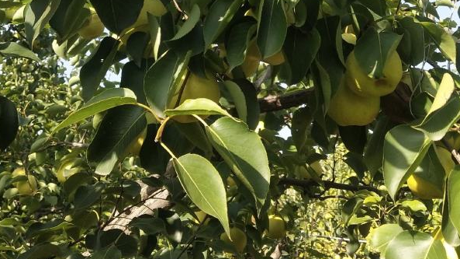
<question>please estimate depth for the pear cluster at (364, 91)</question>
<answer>about 109.4 centimeters</answer>
